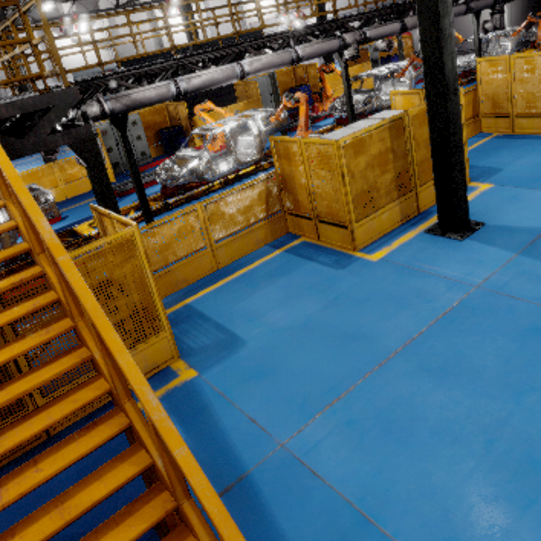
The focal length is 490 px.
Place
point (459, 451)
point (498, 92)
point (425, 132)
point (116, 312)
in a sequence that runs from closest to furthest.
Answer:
point (459, 451) → point (116, 312) → point (425, 132) → point (498, 92)

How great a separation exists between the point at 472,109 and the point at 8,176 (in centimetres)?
1381

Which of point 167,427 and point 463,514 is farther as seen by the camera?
point 463,514

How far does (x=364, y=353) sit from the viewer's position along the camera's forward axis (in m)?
6.93

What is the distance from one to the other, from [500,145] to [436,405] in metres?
10.1

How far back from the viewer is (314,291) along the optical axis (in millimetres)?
8639

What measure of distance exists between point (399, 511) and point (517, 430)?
1.55m

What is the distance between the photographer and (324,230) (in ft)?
33.1

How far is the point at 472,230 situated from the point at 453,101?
96.9 inches

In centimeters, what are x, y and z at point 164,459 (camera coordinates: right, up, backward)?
(-76, -131, -367)

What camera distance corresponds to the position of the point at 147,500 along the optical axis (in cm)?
403

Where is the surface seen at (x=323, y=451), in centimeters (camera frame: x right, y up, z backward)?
(56, -191, -566)

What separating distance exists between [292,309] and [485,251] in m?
3.52

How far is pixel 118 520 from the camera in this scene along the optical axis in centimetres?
392

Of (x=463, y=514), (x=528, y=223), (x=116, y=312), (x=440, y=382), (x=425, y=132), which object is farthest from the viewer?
(x=425, y=132)

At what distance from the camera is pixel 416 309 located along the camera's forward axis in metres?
7.58

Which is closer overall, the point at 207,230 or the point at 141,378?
the point at 141,378

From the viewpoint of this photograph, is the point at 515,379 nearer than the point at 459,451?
No

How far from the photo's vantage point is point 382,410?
5998 mm

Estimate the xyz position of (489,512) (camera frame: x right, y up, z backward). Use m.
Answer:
(1.92, -2.08, -4.73)

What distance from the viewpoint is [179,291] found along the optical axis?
968 centimetres

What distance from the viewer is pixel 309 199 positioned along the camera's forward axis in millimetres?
9991

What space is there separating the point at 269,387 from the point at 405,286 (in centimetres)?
295
